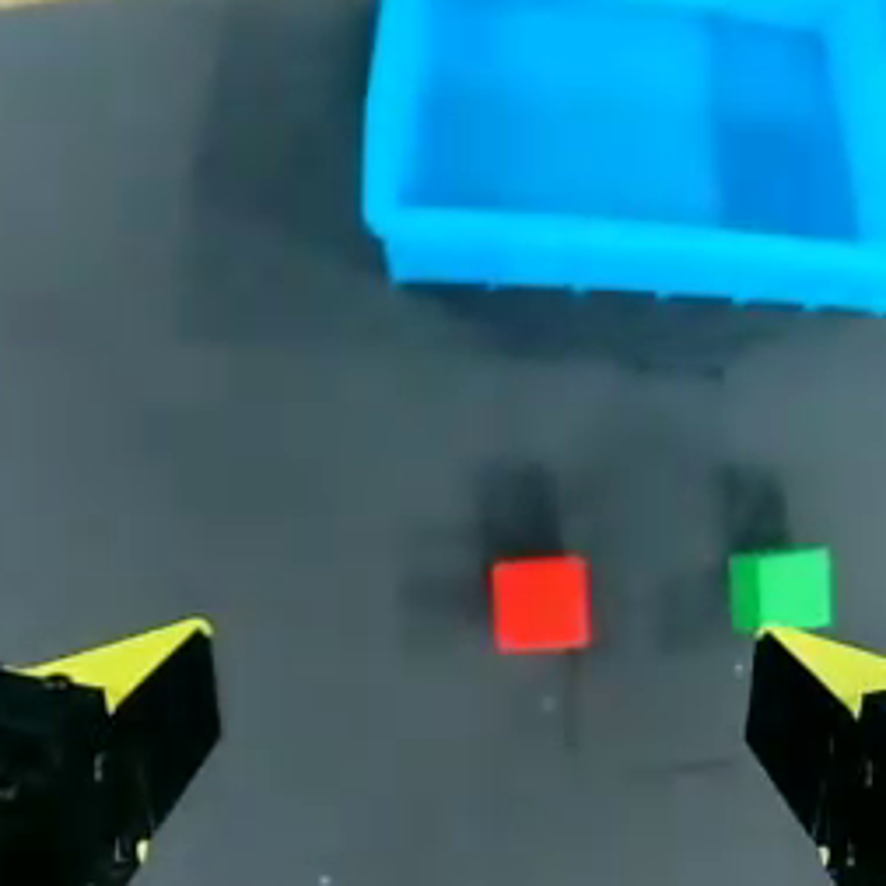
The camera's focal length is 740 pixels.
Question: 0.7 in of clearance, enough for the red cube seen at <541, 593>? Reply YES or NO.
Answer: NO

Question: For this photo, is the red cube seen at <541, 593> or the blue plastic box seen at <642, 85> closer to the camera?
Answer: the red cube

